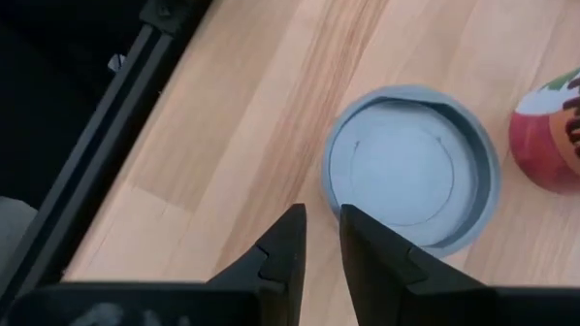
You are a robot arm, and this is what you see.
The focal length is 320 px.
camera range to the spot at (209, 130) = 17 centimetres
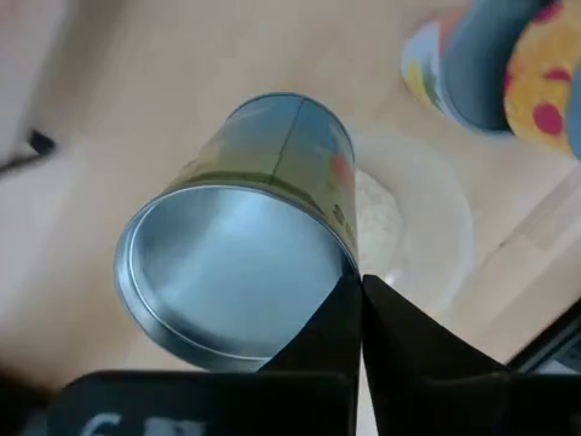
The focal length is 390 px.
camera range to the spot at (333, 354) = 6 centimetres
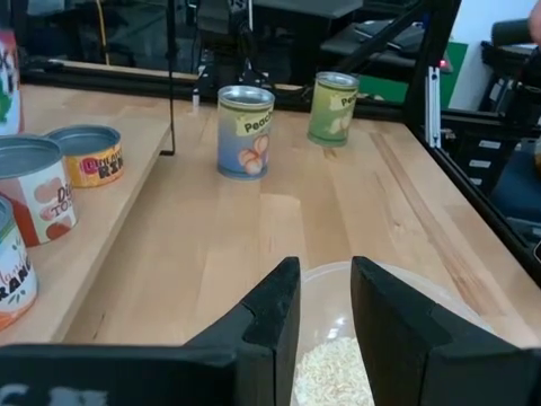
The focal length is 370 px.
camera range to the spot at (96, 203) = 31 centimetres
